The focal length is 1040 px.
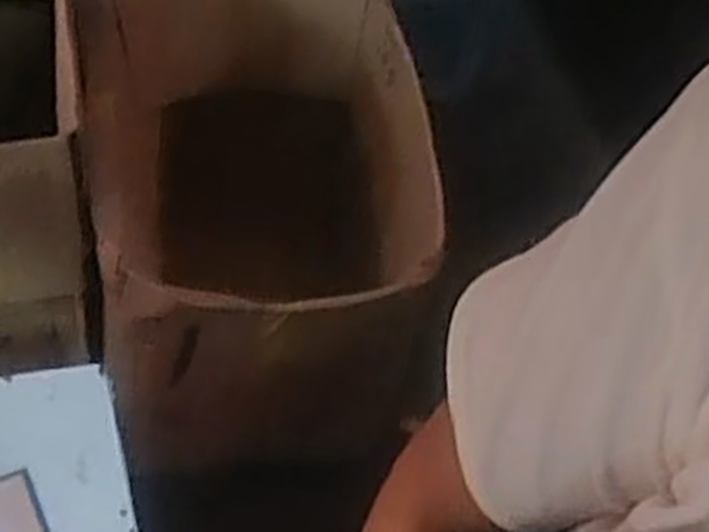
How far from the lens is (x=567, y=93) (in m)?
1.858

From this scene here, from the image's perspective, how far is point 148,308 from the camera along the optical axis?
1133mm

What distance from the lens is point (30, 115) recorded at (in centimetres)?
151.1

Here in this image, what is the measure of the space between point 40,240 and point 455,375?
0.886 m

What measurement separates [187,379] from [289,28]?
53.7 cm

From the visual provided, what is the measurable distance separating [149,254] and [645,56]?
1.009m

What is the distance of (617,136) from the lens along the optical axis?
188.7cm

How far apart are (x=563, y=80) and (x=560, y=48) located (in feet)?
0.192

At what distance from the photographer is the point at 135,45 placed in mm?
1423

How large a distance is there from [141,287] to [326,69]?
1.800 feet

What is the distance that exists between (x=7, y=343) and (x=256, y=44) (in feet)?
1.787

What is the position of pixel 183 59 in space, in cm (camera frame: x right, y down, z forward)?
(-24.5, -28.9, 145.6)

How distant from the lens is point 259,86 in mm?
1514

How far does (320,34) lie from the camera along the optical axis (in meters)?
1.505

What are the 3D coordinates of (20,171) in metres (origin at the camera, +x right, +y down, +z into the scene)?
(-0.360, -0.101, 1.085)

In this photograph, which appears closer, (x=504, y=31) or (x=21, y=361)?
(x=21, y=361)

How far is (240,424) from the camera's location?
4.472ft

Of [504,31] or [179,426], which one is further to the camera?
[504,31]

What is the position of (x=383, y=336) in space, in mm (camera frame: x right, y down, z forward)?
(31, 86, 1273)

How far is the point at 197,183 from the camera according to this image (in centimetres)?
145.2
